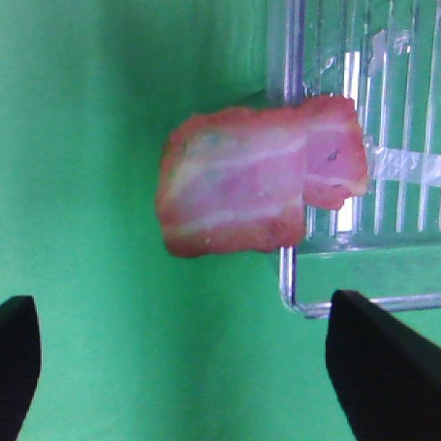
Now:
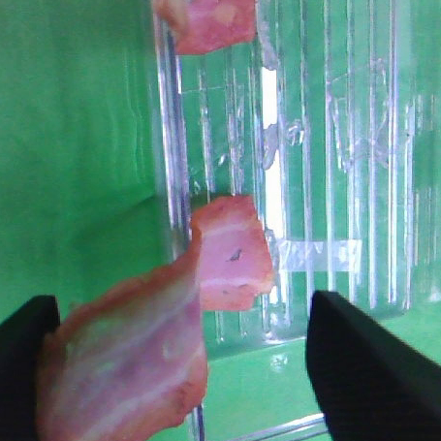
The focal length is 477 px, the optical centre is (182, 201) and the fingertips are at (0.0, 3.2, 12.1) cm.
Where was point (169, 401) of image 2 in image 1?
[261, 227]
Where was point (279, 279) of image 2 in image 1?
[372, 185]
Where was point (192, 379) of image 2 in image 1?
[286, 222]
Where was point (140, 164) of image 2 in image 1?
[253, 60]
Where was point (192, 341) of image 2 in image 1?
[290, 188]
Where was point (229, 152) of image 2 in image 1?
[337, 56]
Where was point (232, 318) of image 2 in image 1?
[323, 216]
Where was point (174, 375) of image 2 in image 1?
[270, 208]
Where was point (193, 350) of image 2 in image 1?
[291, 197]
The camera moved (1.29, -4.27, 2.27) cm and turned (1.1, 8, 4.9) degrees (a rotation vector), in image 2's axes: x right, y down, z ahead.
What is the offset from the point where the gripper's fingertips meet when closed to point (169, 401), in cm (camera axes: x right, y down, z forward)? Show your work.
Match in image 1: (261, 227)
Lens distortion: small
With the camera's turn undone = (261, 227) rotated by (-1.1, -8, -4.9) degrees = (196, 232)
Parallax in y = 232 - 401 = -169 px
Pixels from centre = 232 - 201 = 31 px
Depth = (focal length * move down - pixels from centre * move ahead) / parallax = (477 * (-4.27) - 31 * 2.27) / (-169) = (-2036.79 - 70.37) / (-169) = -2107.16 / (-169) = 12.5 cm
Right of the camera = (x - centre x) * depth / focal length = (169 - 182) * 12.5 / 477 = -0.3 cm
Down from the camera = (y - centre y) * depth / focal length = (401 - 201) * 12.5 / 477 = 5.2 cm
From the fingertips = (right, down, depth) - fingertips = (-0.3, 5.2, 12.5) - (0.0, 3.2, 12.1) = (-0.3, 2.0, 0.4) cm
Between the fingers? no
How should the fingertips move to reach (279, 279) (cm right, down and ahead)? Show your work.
Match in image 1: (372, 185)
Lens distortion: small
With the camera's turn undone = (372, 185) rotated by (-1.1, -8, -4.9) degrees = (297, 182)
Parallax in y = 182 - 279 = -97 px
Pixels from centre = 182 - 201 = -19 px
Depth = (focal length * move down - pixels from centre * move ahead) / parallax = (477 * (-4.27) - (-19) * 2.27) / (-97) = (-2036.79 - (-43.13)) / (-97) = -1993.66 / (-97) = 20.6 cm
Right of the camera = (x - centre x) * depth / focal length = (279 - 182) * 20.6 / 477 = 4.2 cm
Down from the camera = (y - centre y) * depth / focal length = (279 - 201) * 20.6 / 477 = 3.4 cm
From the fingertips = (right, down, depth) - fingertips = (4.2, 3.4, 20.6) - (0.0, 3.2, 12.1) = (4.2, 0.2, 8.5) cm
Between the fingers? no
